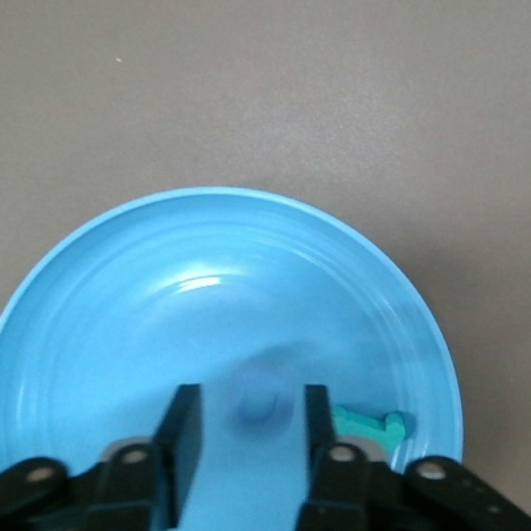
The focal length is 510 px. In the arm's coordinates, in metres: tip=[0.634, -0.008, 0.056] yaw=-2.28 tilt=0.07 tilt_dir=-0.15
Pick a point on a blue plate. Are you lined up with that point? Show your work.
Blue plate: pixel (245, 293)
Where the gripper would land: (264, 356)
Gap right in the picture ~ -0.008 m
Gap up in the picture ~ 0.028 m
Picture right, in the arm's axes = (cos(yaw), sin(yaw)) = (cos(-2.28), sin(-2.28)) = (-0.651, -0.759)
Picture up, in the arm's axes = (-sin(yaw), cos(yaw)) = (0.759, -0.651)
Move = gap right * picture right + gap up * picture up = -0.008 * (-0.651, -0.759) + 0.028 * (0.759, -0.651) = (0.026, -0.012) m
Goal = tip + move = (0.634, -0.008) + (0.026, -0.012) = (0.660, -0.020) m
Distance to move = sqrt(0.026**2 + (-0.012)**2) = 0.029 m
Lined up (within 0.02 m)? 0.029 >= 0.02, so no
